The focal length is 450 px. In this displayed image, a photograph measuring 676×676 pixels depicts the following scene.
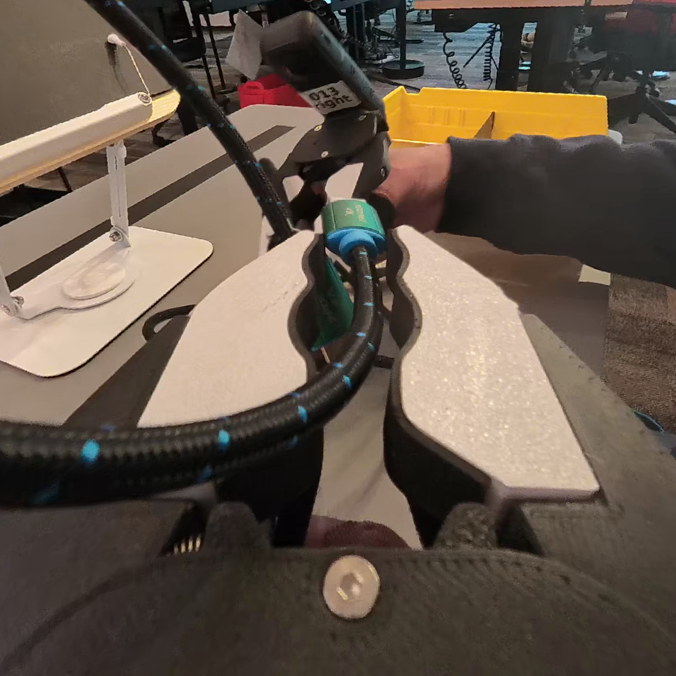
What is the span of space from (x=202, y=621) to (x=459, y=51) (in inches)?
199.84

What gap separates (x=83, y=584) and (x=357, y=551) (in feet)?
0.105

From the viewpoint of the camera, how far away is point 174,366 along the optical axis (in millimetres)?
84

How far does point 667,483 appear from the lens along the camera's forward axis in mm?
65

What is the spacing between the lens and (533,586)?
2.08 inches

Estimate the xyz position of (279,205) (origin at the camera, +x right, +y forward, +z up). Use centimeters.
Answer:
(-2.0, 14.9, 4.6)

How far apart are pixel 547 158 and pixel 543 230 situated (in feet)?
0.187

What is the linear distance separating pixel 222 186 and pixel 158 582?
0.685 metres

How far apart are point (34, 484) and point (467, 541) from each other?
1.90 inches

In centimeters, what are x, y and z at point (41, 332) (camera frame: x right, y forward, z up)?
(-28.4, 45.2, 1.1)

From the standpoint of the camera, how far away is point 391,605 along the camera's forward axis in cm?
5.2

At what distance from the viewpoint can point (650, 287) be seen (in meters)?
1.439

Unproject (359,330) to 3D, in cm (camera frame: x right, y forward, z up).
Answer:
(0.5, 9.5, 0.3)

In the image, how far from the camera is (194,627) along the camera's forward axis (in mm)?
52

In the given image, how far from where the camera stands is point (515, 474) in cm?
6.7

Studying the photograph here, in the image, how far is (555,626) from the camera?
0.050 metres

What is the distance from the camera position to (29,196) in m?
2.119
